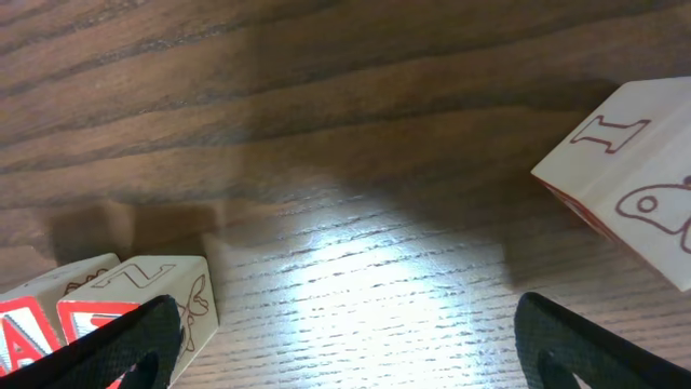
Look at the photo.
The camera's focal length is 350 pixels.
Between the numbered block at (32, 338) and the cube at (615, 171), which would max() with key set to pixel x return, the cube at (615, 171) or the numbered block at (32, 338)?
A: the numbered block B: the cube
B
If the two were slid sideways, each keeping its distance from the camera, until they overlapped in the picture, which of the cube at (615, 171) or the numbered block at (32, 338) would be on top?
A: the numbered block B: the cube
B
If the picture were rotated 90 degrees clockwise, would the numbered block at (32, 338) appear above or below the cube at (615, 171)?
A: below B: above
B
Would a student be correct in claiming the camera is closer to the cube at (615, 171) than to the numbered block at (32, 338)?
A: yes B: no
A
